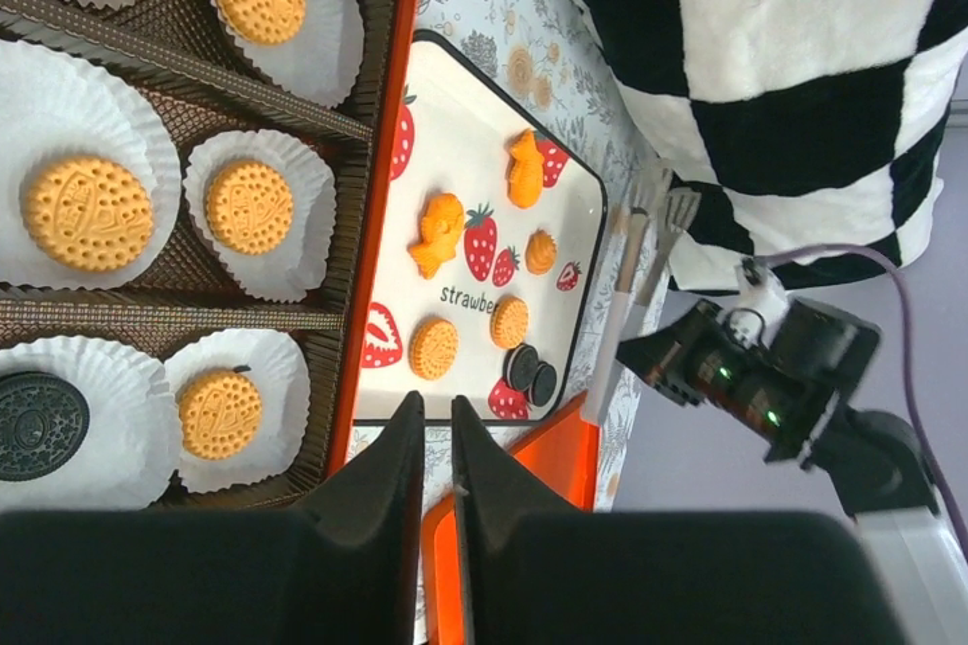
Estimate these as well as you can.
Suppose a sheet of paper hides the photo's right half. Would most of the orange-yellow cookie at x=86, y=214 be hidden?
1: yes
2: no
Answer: 2
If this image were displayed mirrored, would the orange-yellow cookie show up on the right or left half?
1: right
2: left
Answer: 1
